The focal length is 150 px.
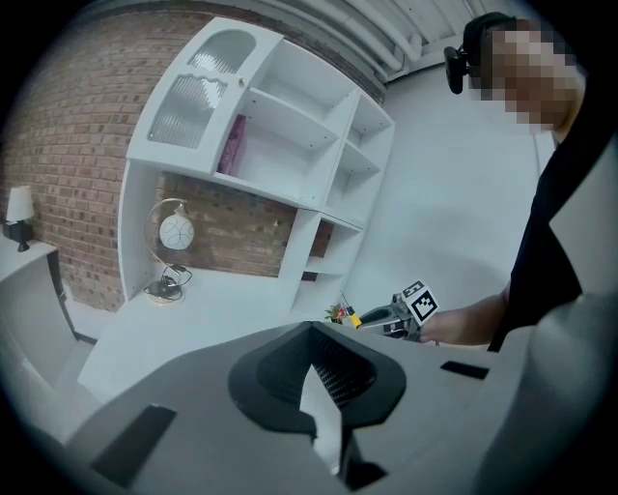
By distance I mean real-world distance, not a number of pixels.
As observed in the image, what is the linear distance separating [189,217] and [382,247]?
107.7 centimetres

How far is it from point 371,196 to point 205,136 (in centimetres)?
74.6

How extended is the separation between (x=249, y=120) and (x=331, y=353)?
0.831m

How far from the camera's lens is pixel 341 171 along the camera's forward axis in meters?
0.830

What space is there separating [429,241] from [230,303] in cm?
100.9

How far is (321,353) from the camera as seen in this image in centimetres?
9.1

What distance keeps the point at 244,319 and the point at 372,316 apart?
1.646 feet

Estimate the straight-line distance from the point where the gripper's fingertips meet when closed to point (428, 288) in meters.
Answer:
0.301

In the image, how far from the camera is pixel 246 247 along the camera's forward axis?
799 mm

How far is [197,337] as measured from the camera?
1.231 ft

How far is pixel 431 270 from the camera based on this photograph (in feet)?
1.893

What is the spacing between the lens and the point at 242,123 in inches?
16.22

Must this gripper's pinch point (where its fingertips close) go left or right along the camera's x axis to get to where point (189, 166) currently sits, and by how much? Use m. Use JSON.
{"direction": "left", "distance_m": 0.355}

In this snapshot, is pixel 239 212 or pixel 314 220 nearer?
pixel 314 220

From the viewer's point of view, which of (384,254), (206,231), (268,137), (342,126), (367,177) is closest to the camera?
(342,126)

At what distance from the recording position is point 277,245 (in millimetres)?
884

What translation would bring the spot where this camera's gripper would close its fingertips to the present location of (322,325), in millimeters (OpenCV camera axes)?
(1, 4, -8)

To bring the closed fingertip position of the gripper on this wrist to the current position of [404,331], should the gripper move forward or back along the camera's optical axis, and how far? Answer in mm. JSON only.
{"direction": "forward", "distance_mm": 172}

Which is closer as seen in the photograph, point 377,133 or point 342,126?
point 342,126

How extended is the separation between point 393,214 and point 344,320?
663 mm

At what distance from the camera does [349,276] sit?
1005mm

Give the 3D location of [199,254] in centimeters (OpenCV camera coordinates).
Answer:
(-59.6, 3.4, 67.9)

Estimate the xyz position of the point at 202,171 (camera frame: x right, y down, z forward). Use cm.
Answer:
(-31.3, -22.5, 34.0)

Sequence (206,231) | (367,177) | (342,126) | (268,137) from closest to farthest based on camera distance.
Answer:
(342,126) → (268,137) → (206,231) → (367,177)

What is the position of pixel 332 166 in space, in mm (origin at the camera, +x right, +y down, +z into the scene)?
(94, -333, 545)

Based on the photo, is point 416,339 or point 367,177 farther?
point 367,177

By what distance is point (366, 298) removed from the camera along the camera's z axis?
0.857 metres
